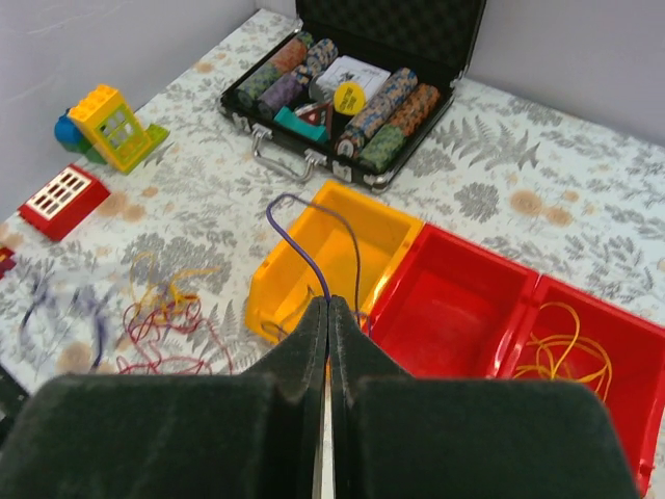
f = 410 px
Depth to the spot at pixel 155,157, please. No need to be exact. Answer in a sentence.

I'd say 612 mm.

Depth to the spot at pixel 631,401, please. No need to be exact. Answer in a sentence.

I'd say 347 mm.

Depth to the spot at pixel 234,203, please. No need to be exact. Answer in a sentence.

I'd say 556 mm.

Depth to the spot at pixel 29,260, please. No need to be exact. Answer in a sentence.

I'd say 539 mm.

Depth to the spot at pixel 108,62, please. No need to be exact. Answer in a sentence.

I'd say 646 mm.

